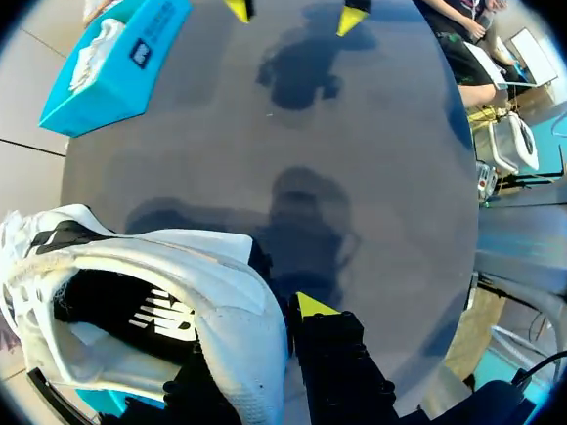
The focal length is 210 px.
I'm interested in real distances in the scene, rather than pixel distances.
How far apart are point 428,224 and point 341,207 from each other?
154 millimetres

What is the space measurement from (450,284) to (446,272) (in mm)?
32

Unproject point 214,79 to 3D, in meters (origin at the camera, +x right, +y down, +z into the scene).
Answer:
(-0.117, -0.229, 0.287)

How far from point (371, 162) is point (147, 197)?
358 mm

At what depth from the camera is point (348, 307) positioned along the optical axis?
274 mm

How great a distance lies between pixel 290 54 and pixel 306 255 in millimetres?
336

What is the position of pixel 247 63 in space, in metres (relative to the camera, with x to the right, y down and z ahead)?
(-0.060, -0.256, 0.286)

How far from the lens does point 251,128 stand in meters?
0.283

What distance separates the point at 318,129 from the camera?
0.280 meters

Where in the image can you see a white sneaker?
(165, 299)

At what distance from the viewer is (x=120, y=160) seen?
0.292m

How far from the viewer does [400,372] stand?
26.6 centimetres

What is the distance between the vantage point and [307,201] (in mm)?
279

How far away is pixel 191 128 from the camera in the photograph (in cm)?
28.7

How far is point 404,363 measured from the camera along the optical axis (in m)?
0.266
